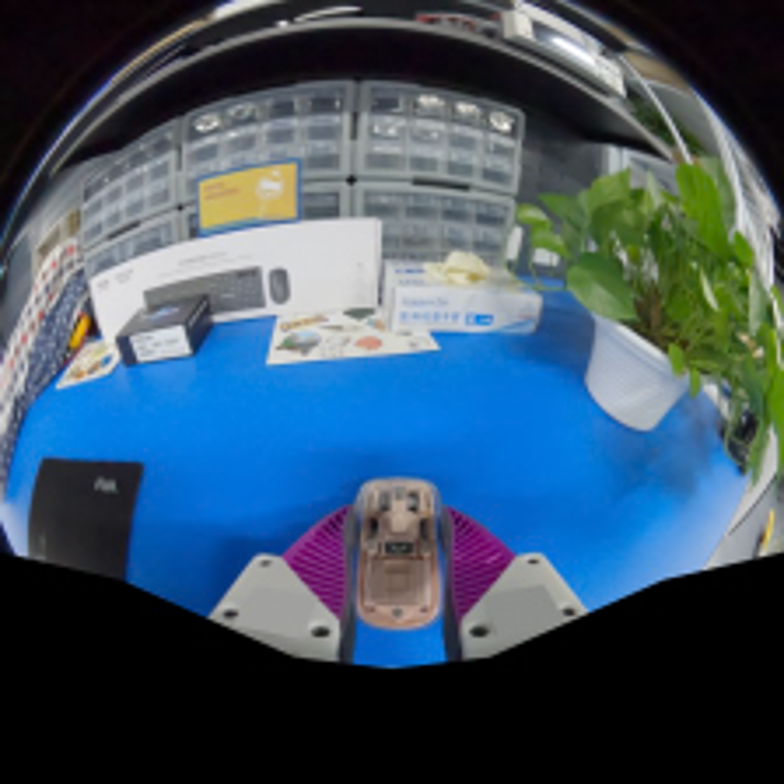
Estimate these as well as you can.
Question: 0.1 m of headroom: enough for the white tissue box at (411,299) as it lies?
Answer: Yes

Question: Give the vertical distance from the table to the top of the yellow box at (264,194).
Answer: 0.225 m

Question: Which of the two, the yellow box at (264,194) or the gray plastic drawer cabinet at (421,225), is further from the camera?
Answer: The gray plastic drawer cabinet

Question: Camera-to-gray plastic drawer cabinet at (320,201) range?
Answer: 0.396 m

